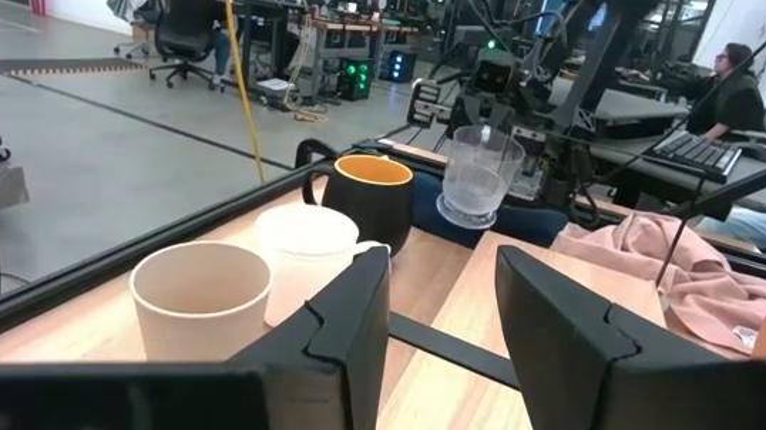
Does the dark mug at pixel (368, 185) fail to be nearer the camera than the beige cup at pixel (201, 284)? Answer: yes
Which border of the image, right or left, is farther from the beige cup at pixel (201, 284)? Answer: right
Which piece, right or left, would the beige cup at pixel (201, 284) land in if the picture were sliced top to bottom at a point between the beige cup at pixel (201, 284) and the dark mug at pixel (368, 185)? Answer: left
